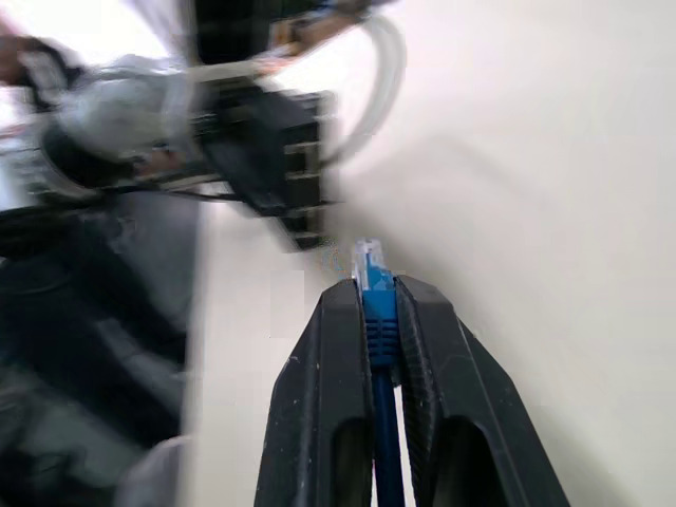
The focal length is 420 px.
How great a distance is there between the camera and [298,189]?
6.31 inches

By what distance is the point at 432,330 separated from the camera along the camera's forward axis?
71mm

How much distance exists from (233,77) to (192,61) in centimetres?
2.0

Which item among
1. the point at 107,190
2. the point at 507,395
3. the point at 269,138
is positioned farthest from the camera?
the point at 107,190

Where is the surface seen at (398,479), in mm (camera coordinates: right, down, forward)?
(12, 40, 73)

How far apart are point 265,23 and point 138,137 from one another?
0.479 ft

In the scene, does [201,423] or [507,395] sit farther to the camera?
[201,423]

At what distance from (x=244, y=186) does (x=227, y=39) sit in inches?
2.79

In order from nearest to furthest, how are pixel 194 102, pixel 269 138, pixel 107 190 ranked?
pixel 269 138, pixel 194 102, pixel 107 190

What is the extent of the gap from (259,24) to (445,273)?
0.517 ft

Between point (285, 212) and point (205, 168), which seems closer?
point (285, 212)

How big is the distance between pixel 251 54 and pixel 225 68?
14mm

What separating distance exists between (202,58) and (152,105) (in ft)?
0.34

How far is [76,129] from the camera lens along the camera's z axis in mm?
277

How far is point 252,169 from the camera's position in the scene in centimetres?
18.2

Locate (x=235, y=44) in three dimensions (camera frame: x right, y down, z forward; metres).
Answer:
(-0.046, -0.098, 0.194)

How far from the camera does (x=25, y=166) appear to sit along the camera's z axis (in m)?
0.29

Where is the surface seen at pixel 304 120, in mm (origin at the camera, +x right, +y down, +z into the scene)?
(-10, -49, 154)

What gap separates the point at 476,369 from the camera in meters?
0.07

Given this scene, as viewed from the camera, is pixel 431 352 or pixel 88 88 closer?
pixel 431 352

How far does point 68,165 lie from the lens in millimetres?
290

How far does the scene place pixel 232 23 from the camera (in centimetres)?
18.5

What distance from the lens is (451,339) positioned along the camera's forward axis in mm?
70
